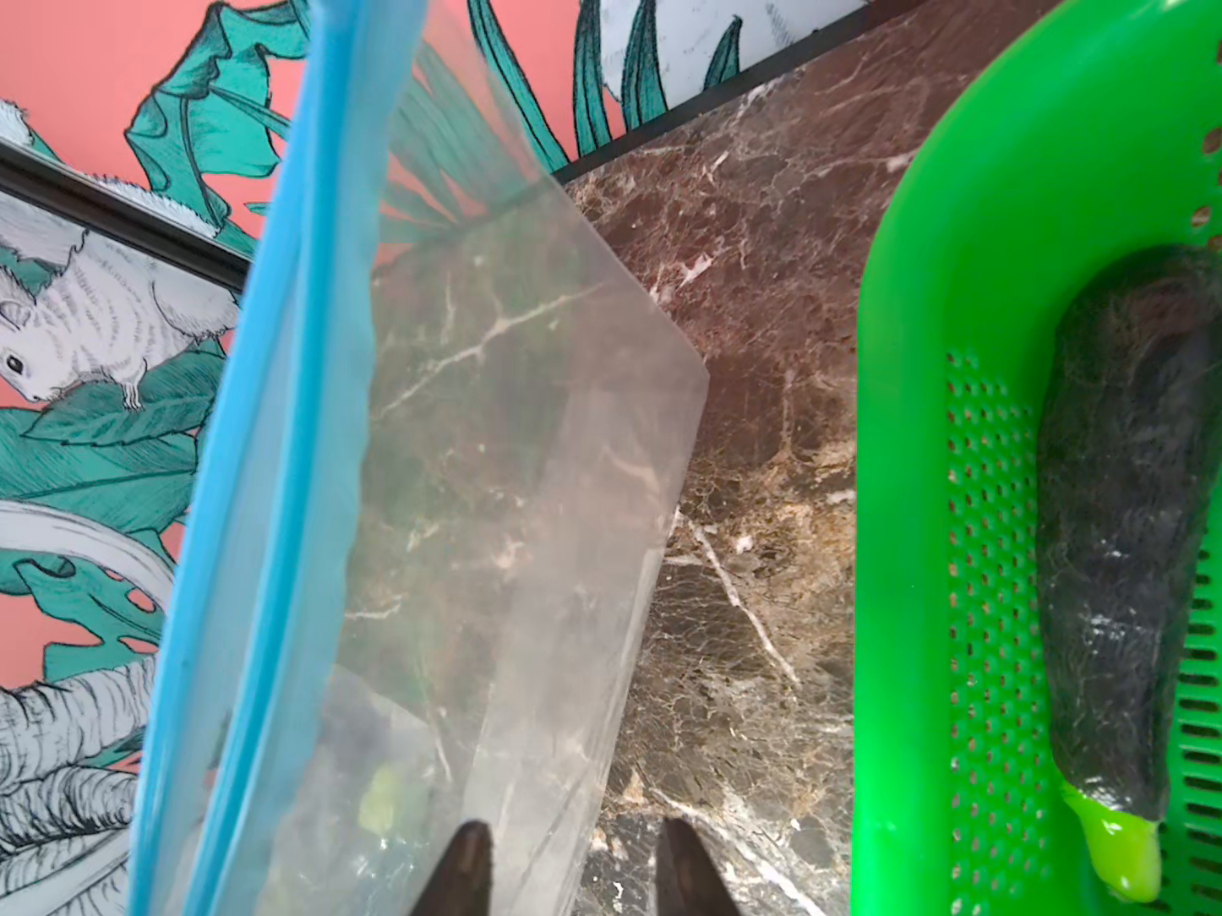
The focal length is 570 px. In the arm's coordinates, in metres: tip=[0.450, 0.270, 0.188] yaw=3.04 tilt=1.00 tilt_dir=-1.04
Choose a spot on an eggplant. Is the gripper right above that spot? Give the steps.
Eggplant: pixel (1146, 382)
Spot straight below the gripper: (870, 767)
Error right in the picture ≈ 0.092 m
Error up in the picture ≈ 0.099 m
Picture right, in the arm's axes = (cos(yaw), sin(yaw)) = (cos(3.04), sin(3.04)) = (-0.995, 0.101)
Picture up, in the arm's axes = (-sin(yaw), cos(yaw)) = (-0.101, -0.995)
Move = error right * picture right + error up * picture up = 0.092 * (-0.995, 0.101) + 0.099 * (-0.101, -0.995) = (-0.102, -0.089) m
Goal = tip + move = (0.450, 0.270) + (-0.102, -0.089) = (0.348, 0.181) m
Distance to move = sqrt((-0.102)^2 + (-0.089)^2) = 0.135 m
Lined up (within 0.02 m)? 0.135 >= 0.02, so no
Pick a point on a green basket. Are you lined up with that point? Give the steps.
Green basket: pixel (1163, 121)
Spot straight below the gripper: (870, 767)
Error right in the picture ≈ 0.104 m
Error up in the picture ≈ 0.147 m
Picture right, in the arm's axes = (cos(yaw), sin(yaw)) = (cos(3.04), sin(3.04)) = (-0.995, 0.101)
Picture up, in the arm's axes = (-sin(yaw), cos(yaw)) = (-0.101, -0.995)
Move = error right * picture right + error up * picture up = 0.104 * (-0.995, 0.101) + 0.147 * (-0.101, -0.995) = (-0.118, -0.136) m
Goal = tip + move = (0.450, 0.270) + (-0.118, -0.136) = (0.332, 0.134) m
Distance to move = sqrt((-0.118)^2 + (-0.136)^2) = 0.180 m
Lined up (within 0.02 m)? 0.180 >= 0.02, so no
